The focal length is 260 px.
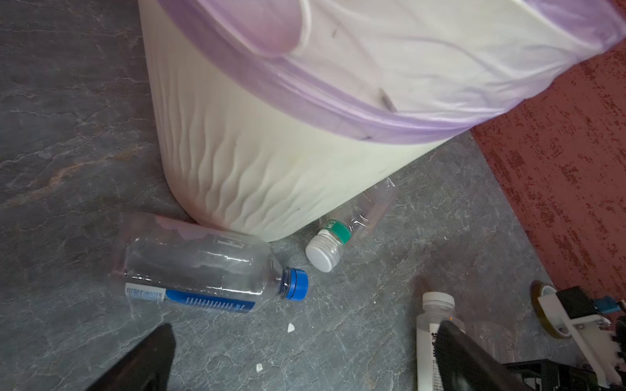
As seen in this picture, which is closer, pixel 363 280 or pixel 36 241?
pixel 36 241

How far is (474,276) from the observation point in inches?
18.91

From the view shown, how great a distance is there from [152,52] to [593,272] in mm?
838

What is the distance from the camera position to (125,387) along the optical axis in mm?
69

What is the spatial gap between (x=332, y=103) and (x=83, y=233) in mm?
276

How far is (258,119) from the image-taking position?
0.127 m

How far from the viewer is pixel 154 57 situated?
148mm

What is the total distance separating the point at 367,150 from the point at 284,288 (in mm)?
188

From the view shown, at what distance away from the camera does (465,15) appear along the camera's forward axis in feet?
0.243

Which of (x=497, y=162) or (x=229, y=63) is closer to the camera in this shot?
(x=229, y=63)

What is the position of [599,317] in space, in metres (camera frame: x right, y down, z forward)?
(0.309, 0.123, 0.301)

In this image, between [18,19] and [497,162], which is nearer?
[18,19]

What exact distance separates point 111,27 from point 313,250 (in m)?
0.386

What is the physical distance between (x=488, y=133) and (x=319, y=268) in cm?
64.4

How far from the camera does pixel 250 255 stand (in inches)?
9.95

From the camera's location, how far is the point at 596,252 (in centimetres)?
57.2

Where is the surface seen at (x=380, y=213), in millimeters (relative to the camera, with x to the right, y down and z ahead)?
(89, 22, 358)

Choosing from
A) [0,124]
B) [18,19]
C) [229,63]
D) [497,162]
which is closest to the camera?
[229,63]

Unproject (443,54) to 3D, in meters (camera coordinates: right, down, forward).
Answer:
(0.042, -0.042, 0.085)

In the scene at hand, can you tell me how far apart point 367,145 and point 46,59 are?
0.388m

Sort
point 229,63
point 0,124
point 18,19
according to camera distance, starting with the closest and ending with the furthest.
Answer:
point 229,63 → point 0,124 → point 18,19

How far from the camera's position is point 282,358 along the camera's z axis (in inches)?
11.35

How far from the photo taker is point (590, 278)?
0.584 meters
